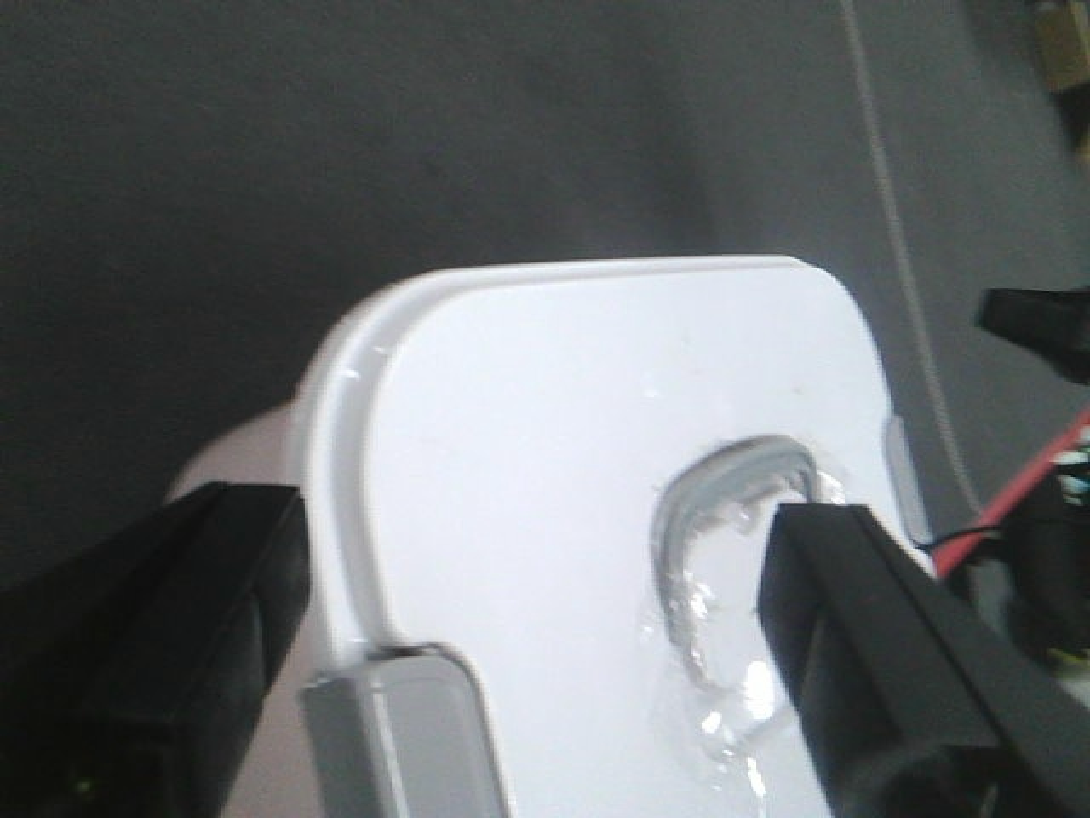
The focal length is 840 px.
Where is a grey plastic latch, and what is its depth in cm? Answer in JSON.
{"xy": [399, 733], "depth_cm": 16.9}
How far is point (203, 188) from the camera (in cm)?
35.9
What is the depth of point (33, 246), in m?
0.301
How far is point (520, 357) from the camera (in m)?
0.228
